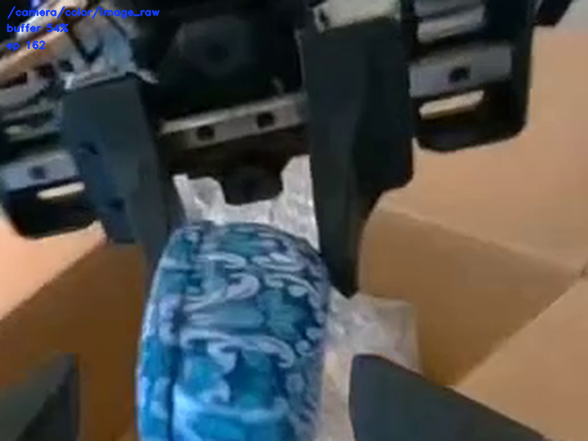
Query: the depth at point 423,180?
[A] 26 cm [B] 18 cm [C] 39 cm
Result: C
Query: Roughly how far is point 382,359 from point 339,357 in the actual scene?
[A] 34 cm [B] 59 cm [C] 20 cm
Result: C
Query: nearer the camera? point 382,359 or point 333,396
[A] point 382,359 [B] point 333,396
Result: A
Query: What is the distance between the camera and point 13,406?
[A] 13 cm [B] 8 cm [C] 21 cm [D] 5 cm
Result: B
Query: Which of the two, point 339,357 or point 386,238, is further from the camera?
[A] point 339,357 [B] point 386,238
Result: B
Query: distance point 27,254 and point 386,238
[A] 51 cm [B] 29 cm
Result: B
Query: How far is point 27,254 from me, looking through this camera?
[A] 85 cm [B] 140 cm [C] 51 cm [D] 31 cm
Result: C
